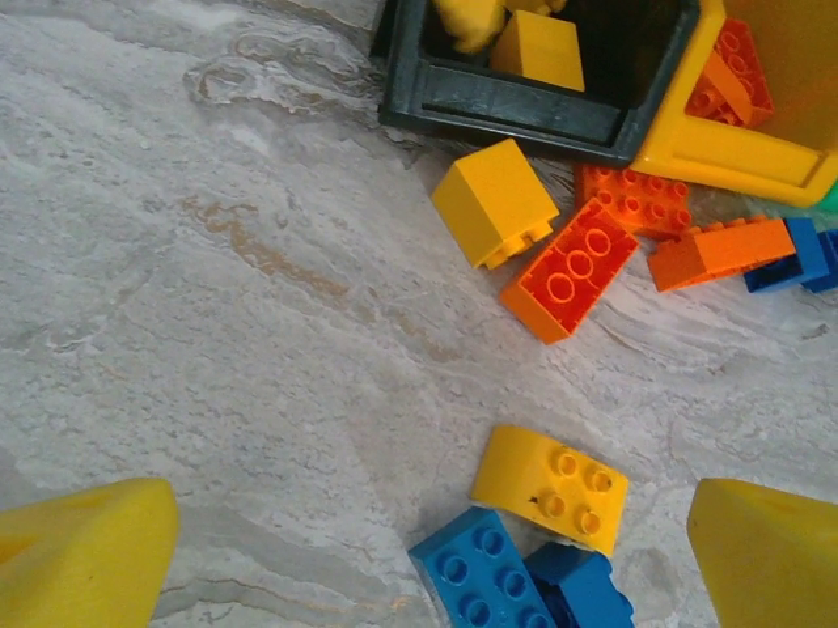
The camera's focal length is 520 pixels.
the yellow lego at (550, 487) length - 0.059 m
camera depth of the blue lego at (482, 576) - 0.177 m
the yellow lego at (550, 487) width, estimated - 0.031 m
